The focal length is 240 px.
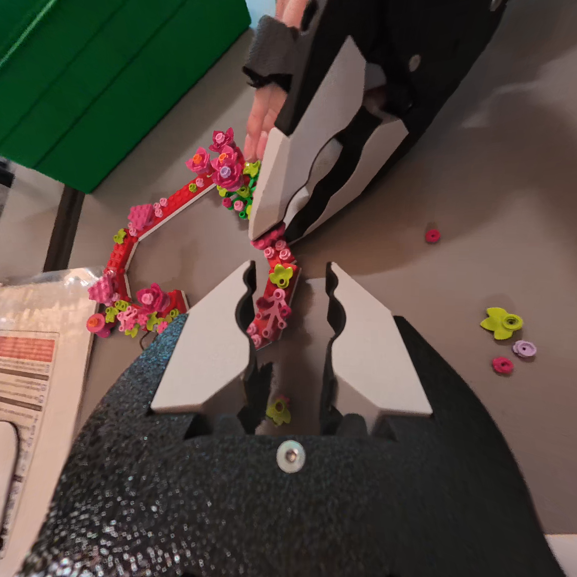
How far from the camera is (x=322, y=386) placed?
0.141m

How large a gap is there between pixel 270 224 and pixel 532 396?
0.154 metres

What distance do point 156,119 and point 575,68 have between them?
1.131 feet

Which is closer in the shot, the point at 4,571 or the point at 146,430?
the point at 146,430

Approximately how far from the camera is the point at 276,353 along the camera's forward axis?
15.9 centimetres

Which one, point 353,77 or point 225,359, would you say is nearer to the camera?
point 225,359

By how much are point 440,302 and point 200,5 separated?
1.078 feet

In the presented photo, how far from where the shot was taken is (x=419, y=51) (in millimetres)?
104

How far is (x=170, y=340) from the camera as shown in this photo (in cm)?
8.2

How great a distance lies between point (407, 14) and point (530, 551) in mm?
157

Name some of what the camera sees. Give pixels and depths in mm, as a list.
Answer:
- lilac flower [524,348]: 115 mm
- small magenta stud [432,235]: 142 mm
- paper booklet [28,359]: 244 mm
- grey table [468,187]: 145 mm
- lime leaf [499,323]: 119 mm
- green box [93,78]: 216 mm

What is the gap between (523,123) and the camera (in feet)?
0.468

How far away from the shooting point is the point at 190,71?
257 mm

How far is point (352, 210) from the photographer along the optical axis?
0.167m

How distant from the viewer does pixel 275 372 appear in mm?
156

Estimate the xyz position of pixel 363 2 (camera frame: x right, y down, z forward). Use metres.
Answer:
(0.027, -0.101, 0.086)

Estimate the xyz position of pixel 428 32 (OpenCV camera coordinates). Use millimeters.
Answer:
(58, -106, 100)

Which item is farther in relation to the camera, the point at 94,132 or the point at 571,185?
the point at 94,132
